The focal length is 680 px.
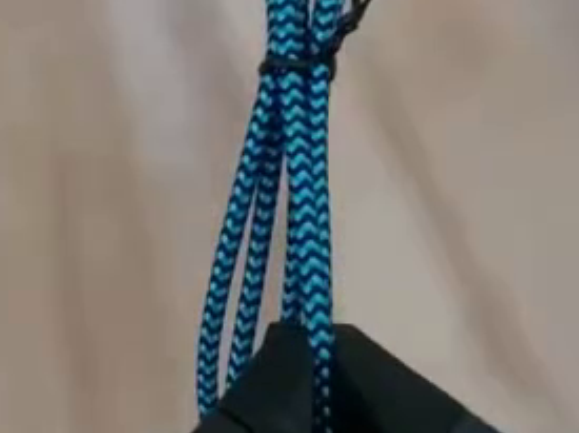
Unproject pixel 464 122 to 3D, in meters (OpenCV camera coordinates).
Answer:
(0.060, -0.032, 0.242)

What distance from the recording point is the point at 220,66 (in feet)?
0.84

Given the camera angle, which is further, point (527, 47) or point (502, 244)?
point (527, 47)

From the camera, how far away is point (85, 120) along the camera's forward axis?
0.792 feet

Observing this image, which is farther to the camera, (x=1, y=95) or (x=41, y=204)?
(x=1, y=95)

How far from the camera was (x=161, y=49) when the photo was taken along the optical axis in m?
0.26

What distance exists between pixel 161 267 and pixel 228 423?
0.465ft

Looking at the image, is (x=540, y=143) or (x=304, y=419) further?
(x=540, y=143)

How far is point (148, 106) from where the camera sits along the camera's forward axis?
246 mm

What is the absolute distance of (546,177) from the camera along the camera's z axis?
229 millimetres

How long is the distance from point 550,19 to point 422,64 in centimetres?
5.7

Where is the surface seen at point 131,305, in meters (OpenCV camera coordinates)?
(-0.047, 0.027, 0.201)

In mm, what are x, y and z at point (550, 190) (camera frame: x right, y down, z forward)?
(84, -8, 226)

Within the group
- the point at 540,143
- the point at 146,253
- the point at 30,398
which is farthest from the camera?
the point at 540,143

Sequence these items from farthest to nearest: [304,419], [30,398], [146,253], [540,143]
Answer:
1. [540,143]
2. [146,253]
3. [30,398]
4. [304,419]

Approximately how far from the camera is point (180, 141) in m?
0.24

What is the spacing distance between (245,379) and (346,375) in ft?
0.04

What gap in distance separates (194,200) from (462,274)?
87 mm

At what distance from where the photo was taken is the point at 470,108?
246 millimetres

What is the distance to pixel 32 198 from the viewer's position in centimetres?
22.2

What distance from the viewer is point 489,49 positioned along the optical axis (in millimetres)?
263

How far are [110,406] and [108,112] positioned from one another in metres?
0.11
